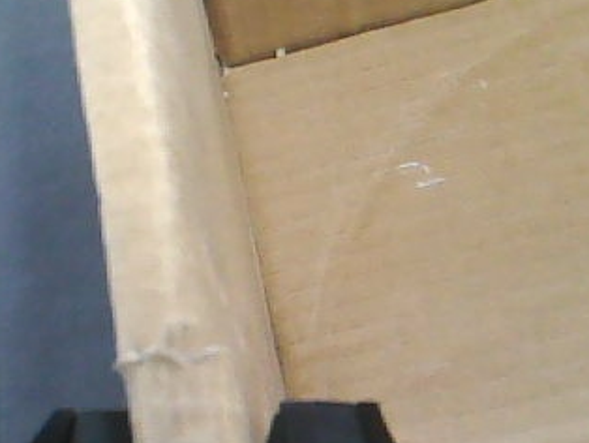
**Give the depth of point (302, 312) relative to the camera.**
Approx. 11 in.

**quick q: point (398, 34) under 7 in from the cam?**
No.

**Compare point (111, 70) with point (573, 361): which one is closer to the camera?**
Point (111, 70).

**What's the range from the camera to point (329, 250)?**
Approx. 11 in.

